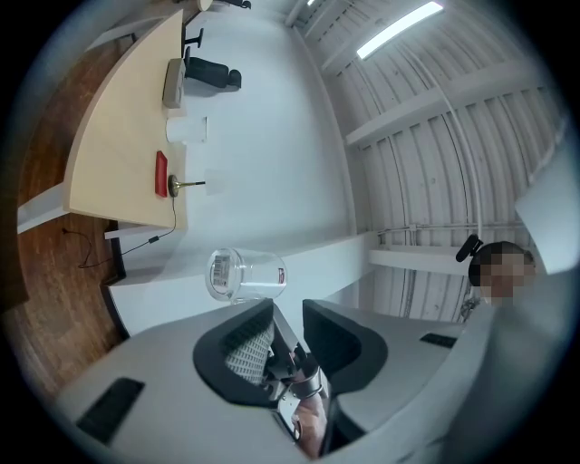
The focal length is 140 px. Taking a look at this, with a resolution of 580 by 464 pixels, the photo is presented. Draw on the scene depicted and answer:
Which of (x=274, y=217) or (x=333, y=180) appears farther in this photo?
(x=333, y=180)

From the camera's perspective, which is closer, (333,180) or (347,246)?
(347,246)

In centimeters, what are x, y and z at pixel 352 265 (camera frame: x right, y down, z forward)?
(82.1, 44.5, 159.8)

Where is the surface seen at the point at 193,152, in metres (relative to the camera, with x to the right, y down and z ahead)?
(-0.899, -0.739, 1.070)

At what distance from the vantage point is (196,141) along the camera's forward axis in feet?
2.40

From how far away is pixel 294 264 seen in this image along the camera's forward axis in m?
1.21

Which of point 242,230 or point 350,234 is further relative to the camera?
point 350,234

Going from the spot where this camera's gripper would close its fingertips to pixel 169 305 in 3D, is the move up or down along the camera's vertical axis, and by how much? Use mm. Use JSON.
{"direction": "down", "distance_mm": 495}

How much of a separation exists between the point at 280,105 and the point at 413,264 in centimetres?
258.2

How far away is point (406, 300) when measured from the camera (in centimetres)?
154.6

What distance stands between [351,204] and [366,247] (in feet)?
2.14

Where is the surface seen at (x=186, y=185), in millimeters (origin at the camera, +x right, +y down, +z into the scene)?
(-623, -273, 717)

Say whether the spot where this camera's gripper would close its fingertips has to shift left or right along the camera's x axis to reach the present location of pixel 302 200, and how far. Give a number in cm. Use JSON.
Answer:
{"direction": "right", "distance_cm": 16.6}

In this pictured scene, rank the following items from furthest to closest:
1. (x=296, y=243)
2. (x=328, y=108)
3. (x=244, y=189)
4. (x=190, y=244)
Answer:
(x=328, y=108) > (x=296, y=243) > (x=244, y=189) > (x=190, y=244)

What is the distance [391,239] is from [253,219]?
194.6 cm

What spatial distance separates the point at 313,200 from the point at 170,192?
4.665 ft

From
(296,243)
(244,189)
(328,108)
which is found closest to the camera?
(244,189)

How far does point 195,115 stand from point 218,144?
0.47 metres

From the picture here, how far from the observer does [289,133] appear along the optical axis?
5.046 ft

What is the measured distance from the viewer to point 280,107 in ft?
4.88

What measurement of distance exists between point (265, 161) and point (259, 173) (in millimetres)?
160

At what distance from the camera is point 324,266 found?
1.38 m

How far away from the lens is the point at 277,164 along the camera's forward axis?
1.46 metres

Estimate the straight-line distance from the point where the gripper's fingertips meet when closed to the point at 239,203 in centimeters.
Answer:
128.0

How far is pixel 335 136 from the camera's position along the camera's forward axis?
1.84 m

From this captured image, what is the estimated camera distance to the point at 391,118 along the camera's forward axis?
3.742 feet

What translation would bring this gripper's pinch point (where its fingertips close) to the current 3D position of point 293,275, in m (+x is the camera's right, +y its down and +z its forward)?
(0.045, 0.365, 1.089)
